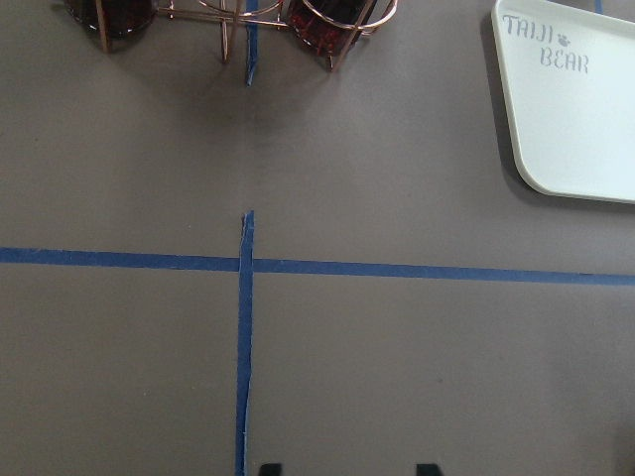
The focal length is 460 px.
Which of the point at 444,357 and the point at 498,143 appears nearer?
the point at 444,357

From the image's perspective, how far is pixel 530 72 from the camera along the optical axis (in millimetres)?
458

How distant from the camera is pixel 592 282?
1.351 ft

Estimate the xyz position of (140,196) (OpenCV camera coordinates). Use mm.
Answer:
(-123, -31, 320)

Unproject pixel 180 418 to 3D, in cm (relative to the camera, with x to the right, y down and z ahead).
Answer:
(-8.6, 11.2, 28.9)

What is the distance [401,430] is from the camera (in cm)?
32.5

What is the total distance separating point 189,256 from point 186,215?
1.17 inches

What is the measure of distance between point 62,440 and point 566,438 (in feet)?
1.176

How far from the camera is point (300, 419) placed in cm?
30.8

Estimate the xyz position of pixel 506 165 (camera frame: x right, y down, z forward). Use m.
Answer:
(0.171, -0.069, 0.420)

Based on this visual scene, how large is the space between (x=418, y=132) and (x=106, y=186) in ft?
0.834

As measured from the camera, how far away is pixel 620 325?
407mm

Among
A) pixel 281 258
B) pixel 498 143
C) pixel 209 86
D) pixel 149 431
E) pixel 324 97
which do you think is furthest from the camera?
pixel 498 143

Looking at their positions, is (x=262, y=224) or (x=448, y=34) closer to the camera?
(x=262, y=224)

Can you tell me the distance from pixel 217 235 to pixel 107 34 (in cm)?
16.4

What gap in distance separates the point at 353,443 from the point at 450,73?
0.332 m

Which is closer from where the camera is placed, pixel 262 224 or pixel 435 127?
pixel 262 224

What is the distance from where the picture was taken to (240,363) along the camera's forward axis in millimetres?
308

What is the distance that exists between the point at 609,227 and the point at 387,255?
235 millimetres

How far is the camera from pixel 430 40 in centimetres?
43.6

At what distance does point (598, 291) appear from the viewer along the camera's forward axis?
41.1 centimetres

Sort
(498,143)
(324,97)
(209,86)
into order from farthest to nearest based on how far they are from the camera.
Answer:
(498,143) → (324,97) → (209,86)

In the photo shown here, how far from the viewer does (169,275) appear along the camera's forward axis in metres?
0.311
